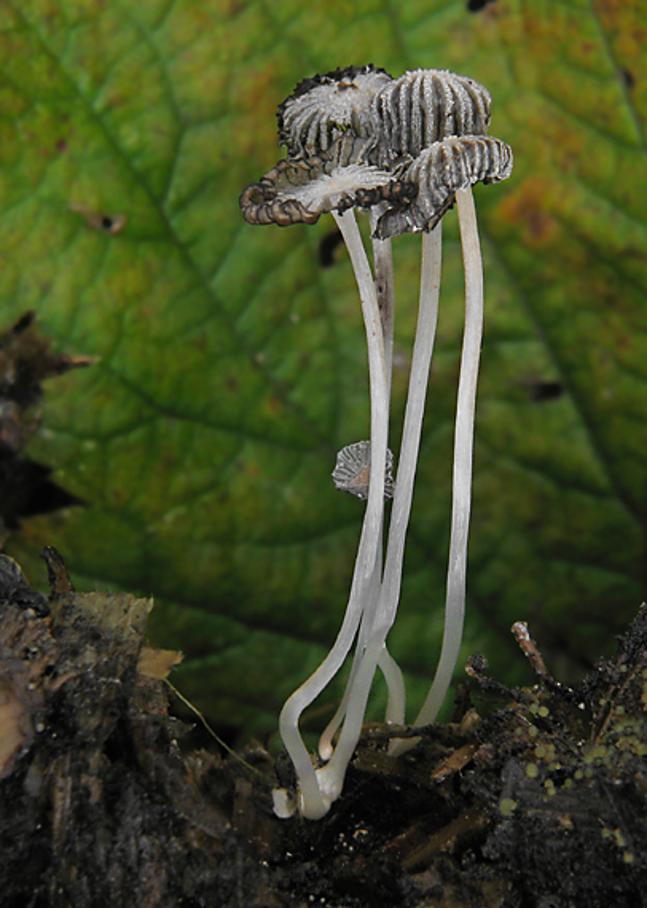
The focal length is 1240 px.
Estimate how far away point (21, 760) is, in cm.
10.7
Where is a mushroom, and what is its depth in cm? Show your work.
Location: (400, 195)
Opposite edges: (324, 813), (394, 80)
Apparent span = √((394 - 324)² + (813 - 80)²) = 736 px
Actual span ≈ 6.4 cm
Depth = focal length · actual span / apparent span = 1240 · 6.4 / 736 = 10.8 cm
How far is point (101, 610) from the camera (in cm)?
11.5
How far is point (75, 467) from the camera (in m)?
0.147
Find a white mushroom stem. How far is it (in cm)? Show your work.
Location: (365, 550)
Opposite edges: (313, 817), (351, 211)
Apparent span = √((351 - 313)² + (817 - 211)²) = 607 px
Actual span ≈ 5.5 cm
Depth = focal length · actual span / apparent span = 1240 · 5.5 / 607 = 11.2 cm
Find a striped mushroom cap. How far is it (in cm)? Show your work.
Location: (319, 191)
Opposite edges: (241, 199), (413, 185)
Apparent span = √((413 - 241)² + (199 - 185)²) = 173 px
Actual span ≈ 1.4 cm
Depth = focal length · actual span / apparent span = 1240 · 1.4 / 173 = 10.0 cm
